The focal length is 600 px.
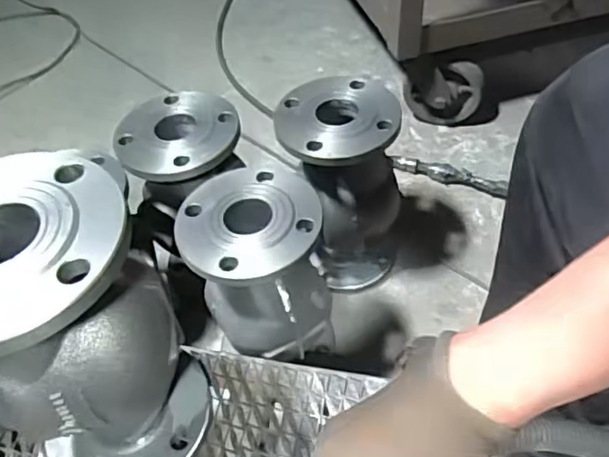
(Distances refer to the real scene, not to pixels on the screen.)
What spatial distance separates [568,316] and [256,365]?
0.36m

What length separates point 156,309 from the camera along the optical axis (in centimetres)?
43.9

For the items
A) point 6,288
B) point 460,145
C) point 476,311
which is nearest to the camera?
point 6,288

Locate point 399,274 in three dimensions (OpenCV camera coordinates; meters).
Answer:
(0.142, 0.069, 0.902)

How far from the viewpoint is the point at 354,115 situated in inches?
28.82

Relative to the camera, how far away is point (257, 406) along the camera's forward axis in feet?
1.91

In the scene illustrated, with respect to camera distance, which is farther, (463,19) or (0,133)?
(0,133)

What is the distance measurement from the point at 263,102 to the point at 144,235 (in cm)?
46.5

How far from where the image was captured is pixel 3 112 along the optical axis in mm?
1145

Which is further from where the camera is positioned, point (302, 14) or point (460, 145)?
point (302, 14)

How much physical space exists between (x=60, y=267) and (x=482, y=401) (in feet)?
0.81

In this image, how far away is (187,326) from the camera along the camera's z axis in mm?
864

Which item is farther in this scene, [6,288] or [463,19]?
[463,19]

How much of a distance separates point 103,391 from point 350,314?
49.3 cm

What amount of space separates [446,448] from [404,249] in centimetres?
63.7

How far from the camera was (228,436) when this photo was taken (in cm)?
56.4

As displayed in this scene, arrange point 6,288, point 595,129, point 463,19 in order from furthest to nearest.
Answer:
point 463,19 → point 595,129 → point 6,288

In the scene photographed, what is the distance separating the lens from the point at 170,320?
45.5 centimetres

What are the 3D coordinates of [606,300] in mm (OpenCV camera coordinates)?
(152, 36, 302)

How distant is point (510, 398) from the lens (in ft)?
0.98

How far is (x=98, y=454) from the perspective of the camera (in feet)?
1.79

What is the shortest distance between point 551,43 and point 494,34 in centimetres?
37.8

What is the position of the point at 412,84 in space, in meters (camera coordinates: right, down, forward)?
(0.195, -0.260, 1.083)
